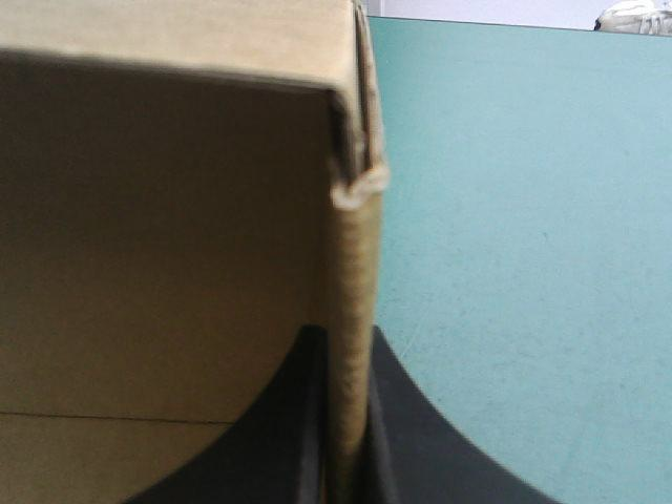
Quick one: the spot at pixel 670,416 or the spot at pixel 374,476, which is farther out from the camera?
The spot at pixel 670,416
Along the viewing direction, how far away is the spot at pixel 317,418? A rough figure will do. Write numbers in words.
Eighty-one millimetres
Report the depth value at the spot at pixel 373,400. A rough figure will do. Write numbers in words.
Eighty-two millimetres
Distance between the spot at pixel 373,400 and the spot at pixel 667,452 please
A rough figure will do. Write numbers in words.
One hundred ninety-six millimetres
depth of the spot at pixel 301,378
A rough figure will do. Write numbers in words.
Ninety-three millimetres
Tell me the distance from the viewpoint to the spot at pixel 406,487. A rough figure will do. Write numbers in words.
Sixty-two millimetres
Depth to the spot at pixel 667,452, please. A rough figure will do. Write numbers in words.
Two hundred fourteen millimetres
